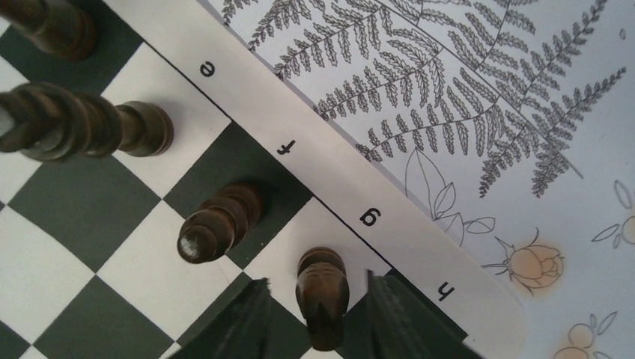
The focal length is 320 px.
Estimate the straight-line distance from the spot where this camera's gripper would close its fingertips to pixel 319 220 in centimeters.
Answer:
2.6

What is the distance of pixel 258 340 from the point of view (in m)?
0.083

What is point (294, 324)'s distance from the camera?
0.377 ft

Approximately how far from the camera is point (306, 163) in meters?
0.109

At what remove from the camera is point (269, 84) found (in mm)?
106

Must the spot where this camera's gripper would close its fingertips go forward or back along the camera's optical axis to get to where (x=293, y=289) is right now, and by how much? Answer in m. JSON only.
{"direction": "forward", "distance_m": 0.018}

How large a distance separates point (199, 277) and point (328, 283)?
0.054 meters

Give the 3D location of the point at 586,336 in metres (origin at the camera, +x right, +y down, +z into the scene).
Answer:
(0.097, 0.056, 0.116)

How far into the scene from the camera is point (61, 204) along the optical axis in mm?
110

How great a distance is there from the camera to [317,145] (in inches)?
4.25

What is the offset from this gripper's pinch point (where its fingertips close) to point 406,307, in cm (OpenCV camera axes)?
(1.8, -0.6, -2.4)

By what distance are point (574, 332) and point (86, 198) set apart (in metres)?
0.180

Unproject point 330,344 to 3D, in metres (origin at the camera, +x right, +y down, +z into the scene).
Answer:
(0.003, 0.040, 0.078)

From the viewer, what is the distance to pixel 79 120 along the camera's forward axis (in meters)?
0.065

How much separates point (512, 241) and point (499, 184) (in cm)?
2.1

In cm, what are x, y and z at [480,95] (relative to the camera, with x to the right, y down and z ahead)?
(5.4, -2.9, 10.7)

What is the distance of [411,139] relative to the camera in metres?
0.109

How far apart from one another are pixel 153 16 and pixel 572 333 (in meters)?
0.183

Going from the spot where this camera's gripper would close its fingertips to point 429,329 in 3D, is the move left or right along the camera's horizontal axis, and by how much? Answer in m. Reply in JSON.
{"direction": "right", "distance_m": 0.019}

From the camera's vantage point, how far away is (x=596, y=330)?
0.115 meters

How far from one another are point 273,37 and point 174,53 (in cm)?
3.3

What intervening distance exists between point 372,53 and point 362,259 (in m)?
0.070
